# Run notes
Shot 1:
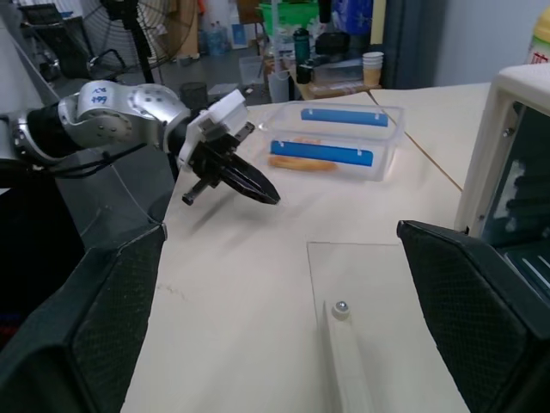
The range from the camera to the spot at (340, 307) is 27 cm.
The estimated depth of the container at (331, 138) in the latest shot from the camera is 45 cm.
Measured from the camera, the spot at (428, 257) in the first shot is 9 cm away.
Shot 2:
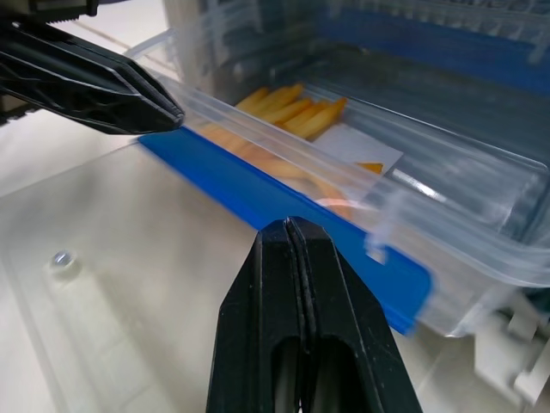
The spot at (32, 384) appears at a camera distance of 15 cm.
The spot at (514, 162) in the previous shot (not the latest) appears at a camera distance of 26 cm.
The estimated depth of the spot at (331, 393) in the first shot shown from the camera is 24 cm.
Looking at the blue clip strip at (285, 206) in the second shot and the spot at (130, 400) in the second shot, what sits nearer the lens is the blue clip strip at (285, 206) in the second shot.
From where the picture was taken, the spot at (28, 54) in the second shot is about 11 cm away.
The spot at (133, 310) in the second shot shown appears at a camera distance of 18 cm.
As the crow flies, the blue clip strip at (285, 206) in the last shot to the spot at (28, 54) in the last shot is 10 cm.
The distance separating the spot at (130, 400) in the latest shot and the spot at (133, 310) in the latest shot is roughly 4 cm.
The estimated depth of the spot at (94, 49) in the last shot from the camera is 12 cm.
